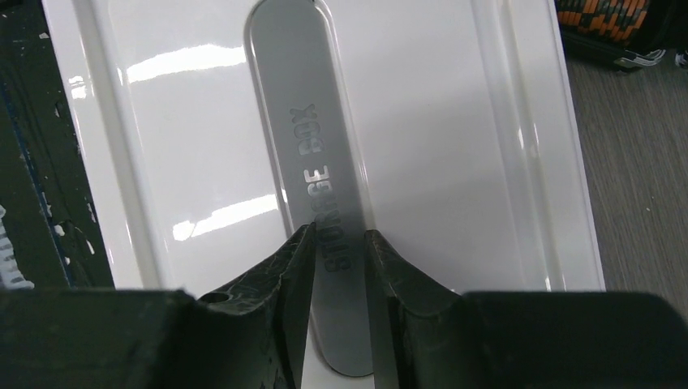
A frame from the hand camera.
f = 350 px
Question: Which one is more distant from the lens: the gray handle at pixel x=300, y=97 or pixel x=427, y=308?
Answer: The gray handle at pixel x=300, y=97 is further away.

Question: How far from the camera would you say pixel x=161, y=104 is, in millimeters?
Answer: It's 151 millimeters away.

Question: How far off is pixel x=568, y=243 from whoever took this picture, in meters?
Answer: I'd estimate 0.138 meters.

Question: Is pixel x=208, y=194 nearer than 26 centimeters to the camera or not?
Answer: Yes.

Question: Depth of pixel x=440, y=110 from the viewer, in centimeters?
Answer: It's about 14.0 centimeters away.

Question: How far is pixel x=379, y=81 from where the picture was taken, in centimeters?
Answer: I'd estimate 14.2 centimeters.

